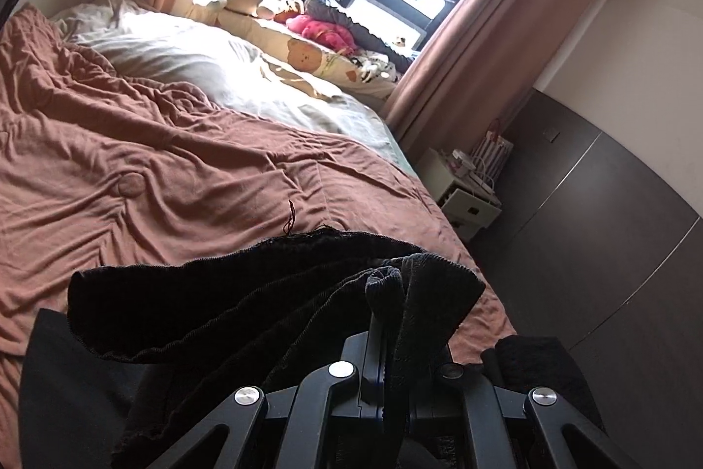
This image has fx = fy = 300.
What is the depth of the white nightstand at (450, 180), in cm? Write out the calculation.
Actual span ≈ 54.0 cm
Edge pixels: (427, 150), (485, 227)
Span in the image = √((485 − 427)² + (227 − 150)²) = 96 px
Distance from the camera = focal length × actual span / span in the image = 300 × 54.0 / 96 = 168.8 cm
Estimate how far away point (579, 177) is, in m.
1.306
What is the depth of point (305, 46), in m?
1.237
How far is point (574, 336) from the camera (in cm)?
114.6
